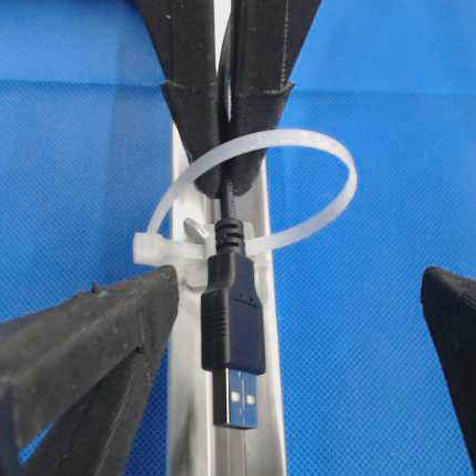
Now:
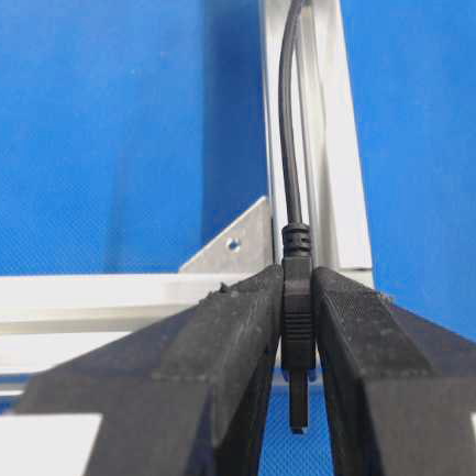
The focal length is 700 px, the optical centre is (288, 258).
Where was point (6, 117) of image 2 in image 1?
out of view
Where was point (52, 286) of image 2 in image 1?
out of view
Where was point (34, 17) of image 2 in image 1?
out of view
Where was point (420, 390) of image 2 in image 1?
on the gripper
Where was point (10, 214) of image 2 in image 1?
out of view
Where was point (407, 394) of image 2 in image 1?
on the gripper
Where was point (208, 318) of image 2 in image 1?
on the gripper
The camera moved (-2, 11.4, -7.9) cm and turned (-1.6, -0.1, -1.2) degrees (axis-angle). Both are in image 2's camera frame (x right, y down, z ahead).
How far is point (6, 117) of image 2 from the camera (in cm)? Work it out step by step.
Match in image 1: out of view, so can't triangulate
Depth by eye: about 25.6 cm
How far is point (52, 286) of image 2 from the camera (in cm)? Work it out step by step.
Match in image 1: out of view, so can't triangulate
Depth by eye: about 19.7 cm
